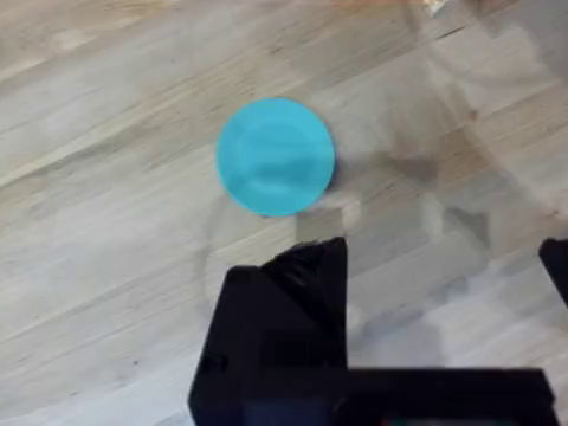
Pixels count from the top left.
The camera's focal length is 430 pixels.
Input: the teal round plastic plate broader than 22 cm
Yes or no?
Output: no
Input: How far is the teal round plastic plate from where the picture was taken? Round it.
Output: approximately 42 cm
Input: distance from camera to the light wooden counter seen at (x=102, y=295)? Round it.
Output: approximately 42 cm
